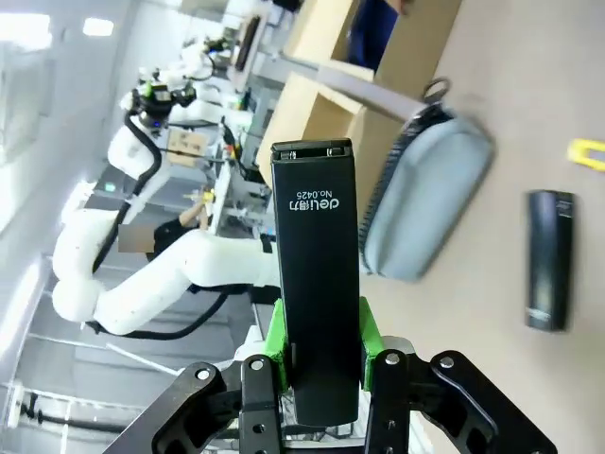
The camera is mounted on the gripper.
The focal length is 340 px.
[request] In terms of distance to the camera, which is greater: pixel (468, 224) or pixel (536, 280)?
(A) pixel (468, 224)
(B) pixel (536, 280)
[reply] A
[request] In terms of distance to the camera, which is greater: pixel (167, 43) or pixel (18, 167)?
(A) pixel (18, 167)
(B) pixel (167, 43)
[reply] B
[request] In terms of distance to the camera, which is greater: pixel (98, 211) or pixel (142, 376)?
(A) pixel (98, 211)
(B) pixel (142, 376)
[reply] B
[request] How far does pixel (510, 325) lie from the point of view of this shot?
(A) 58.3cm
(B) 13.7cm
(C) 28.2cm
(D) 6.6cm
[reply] C
